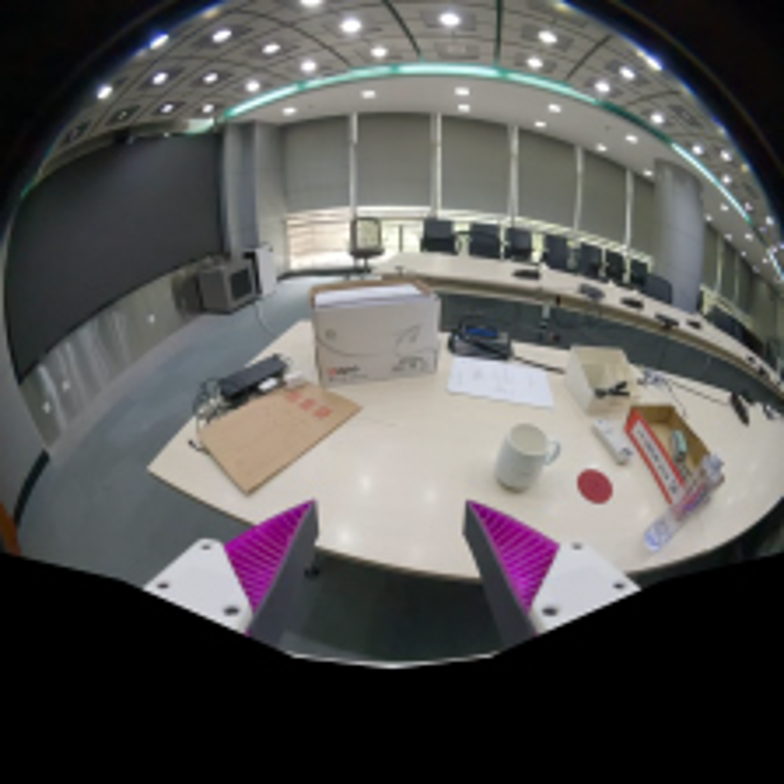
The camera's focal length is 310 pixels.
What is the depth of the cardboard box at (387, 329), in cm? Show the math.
Actual size: about 30.8 cm
Edge pixels: (317, 336), (439, 324)
Apparent size = sqrt((439 - 317)^2 + (336 - 324)^2) = 123 px
Depth = focal length * actual size / apparent size = 310 * 30.8 / 123 = 77.6 cm
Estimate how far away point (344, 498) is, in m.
0.51
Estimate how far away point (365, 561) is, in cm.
41.9
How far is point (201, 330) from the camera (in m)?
3.15
